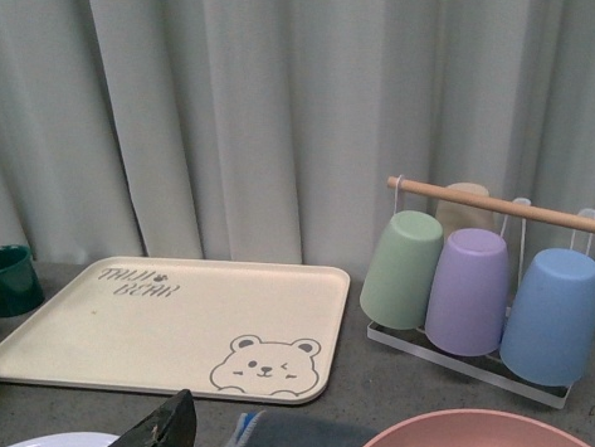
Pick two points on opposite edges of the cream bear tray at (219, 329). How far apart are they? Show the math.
Actual size ≈ 38.7 cm
Opposite edges: (28, 319), (336, 337)
Apparent size = √((336 − 28)² + (337 − 319)²) = 309 px
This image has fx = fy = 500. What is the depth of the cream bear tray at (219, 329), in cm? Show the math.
Distance = focal length × actual size ÷ apparent size = 500 × 38.7 ÷ 309 = 62.6 cm
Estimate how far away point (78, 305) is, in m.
0.659
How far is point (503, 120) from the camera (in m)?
0.581
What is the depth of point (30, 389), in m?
0.529
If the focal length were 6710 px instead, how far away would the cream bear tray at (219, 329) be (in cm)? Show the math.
Distance = focal length × actual size ÷ apparent size = 6710 × 38.7 ÷ 309 = 840.4 cm
